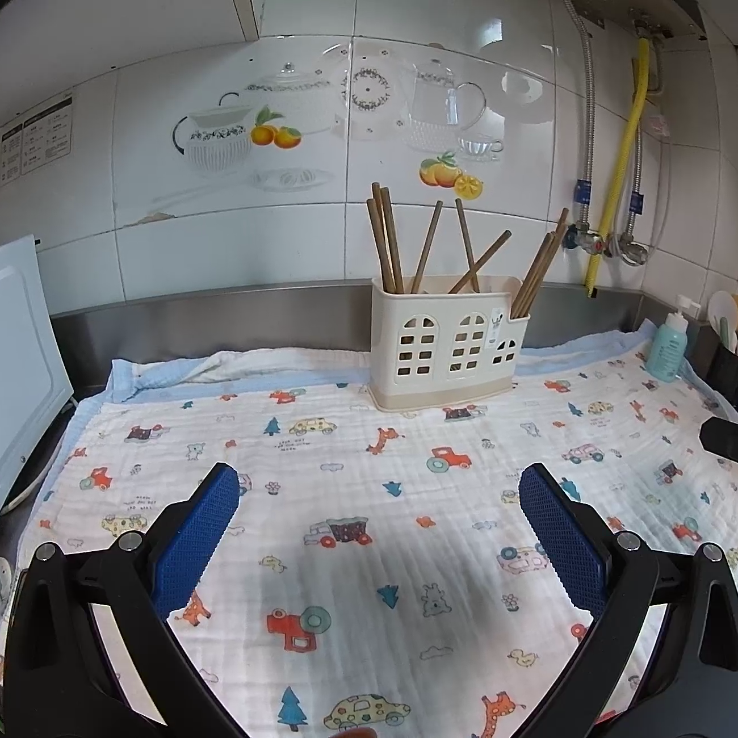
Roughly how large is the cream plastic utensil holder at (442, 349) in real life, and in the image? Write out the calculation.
Real size ≈ 15.7 cm
Opposite edges: (449, 276), (449, 405)
Size in pixels = 405 - 276 = 129 px
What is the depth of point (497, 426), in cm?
38.2
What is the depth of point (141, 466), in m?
0.291
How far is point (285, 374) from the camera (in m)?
0.451
